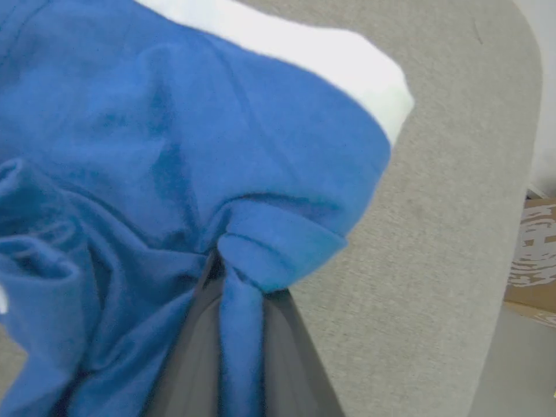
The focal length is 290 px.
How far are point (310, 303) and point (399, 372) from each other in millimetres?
76

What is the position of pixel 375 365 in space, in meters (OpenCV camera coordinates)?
(0.057, 0.094, 0.177)

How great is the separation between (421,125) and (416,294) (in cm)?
11.1

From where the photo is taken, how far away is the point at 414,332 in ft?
0.619

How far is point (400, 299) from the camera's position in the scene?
0.188 meters

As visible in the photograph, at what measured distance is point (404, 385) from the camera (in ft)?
0.603

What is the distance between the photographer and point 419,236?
19.7 cm

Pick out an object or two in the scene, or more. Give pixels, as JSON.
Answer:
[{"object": "garment", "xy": [105, 145]}]

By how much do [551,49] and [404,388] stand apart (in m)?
0.528

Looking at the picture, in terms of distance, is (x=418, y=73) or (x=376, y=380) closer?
(x=376, y=380)

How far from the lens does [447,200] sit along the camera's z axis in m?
0.206

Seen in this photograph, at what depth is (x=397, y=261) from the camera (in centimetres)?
18.9

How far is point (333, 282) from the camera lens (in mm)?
170

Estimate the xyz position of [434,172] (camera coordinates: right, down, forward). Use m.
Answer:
(0.104, -0.024, 0.205)

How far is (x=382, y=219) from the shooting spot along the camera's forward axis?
186mm

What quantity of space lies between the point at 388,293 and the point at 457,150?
0.112 meters
